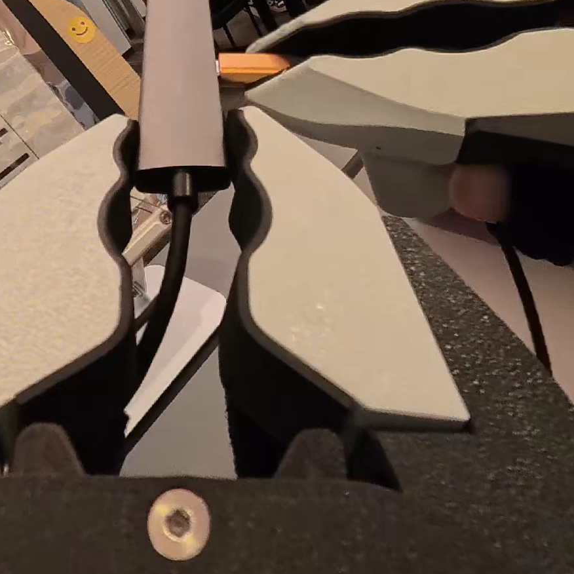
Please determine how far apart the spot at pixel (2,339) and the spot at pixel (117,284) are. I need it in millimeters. Looks like 17 millimeters.
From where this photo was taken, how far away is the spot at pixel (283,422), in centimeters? Close to 7.8 centimeters.
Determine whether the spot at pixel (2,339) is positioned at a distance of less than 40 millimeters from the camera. no
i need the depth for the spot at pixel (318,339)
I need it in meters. The spot at pixel (318,339) sits about 0.078 meters away.
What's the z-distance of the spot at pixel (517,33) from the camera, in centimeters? It's about 13.2 centimeters away.
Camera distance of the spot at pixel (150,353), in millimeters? It's about 114 millimeters away.
